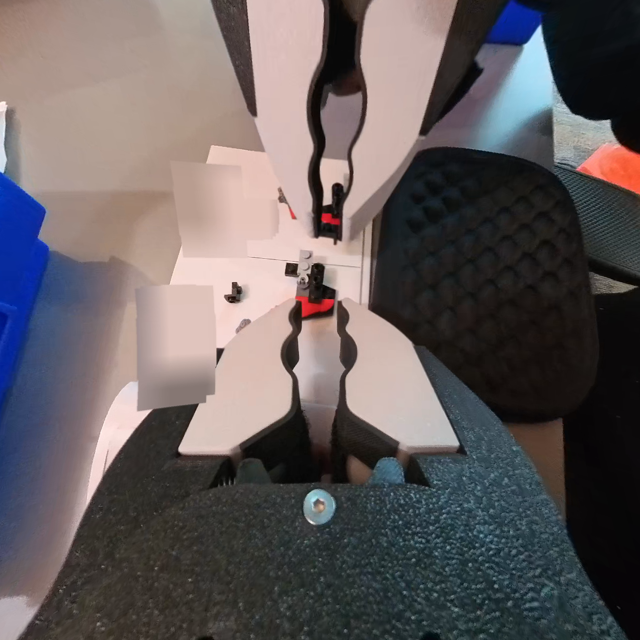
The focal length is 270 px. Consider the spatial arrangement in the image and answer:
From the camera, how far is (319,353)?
0.159 metres

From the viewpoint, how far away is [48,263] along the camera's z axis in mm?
174

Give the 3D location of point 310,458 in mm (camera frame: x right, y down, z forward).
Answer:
(-5, 72, 140)

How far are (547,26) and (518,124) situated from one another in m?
0.065

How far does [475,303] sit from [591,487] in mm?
107

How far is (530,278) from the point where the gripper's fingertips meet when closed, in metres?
0.126

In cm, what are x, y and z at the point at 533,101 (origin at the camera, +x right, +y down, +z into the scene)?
(18.6, -19.1, 23.5)

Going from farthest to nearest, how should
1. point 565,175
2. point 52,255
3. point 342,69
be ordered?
point 565,175
point 52,255
point 342,69

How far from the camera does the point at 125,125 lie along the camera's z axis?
214 mm

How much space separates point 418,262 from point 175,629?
0.542 feet

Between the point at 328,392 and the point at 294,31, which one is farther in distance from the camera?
the point at 328,392

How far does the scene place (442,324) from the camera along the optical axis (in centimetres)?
14.9

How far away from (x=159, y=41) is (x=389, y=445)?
37.8 centimetres

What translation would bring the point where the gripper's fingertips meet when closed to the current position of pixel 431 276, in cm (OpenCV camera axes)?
(6.6, -1.7, 1.3)

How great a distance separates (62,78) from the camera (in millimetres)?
229

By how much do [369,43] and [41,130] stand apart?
0.888ft

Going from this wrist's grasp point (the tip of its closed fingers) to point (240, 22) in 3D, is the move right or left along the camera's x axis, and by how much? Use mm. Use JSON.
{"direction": "left", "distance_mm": 26}

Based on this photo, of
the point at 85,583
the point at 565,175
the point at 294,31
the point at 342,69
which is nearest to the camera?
the point at 85,583

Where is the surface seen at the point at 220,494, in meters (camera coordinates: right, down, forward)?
(-0.019, 0.034, 0.052)

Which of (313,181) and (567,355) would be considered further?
(567,355)

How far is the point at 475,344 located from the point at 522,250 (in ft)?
0.231

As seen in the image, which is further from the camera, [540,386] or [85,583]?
[540,386]

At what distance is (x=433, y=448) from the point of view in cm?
6.3

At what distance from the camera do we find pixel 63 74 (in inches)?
9.06

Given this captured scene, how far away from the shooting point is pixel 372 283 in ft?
0.573

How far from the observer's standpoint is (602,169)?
1021 mm

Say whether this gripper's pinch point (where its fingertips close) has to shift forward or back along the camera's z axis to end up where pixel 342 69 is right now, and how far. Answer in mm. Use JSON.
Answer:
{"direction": "back", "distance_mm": 30}
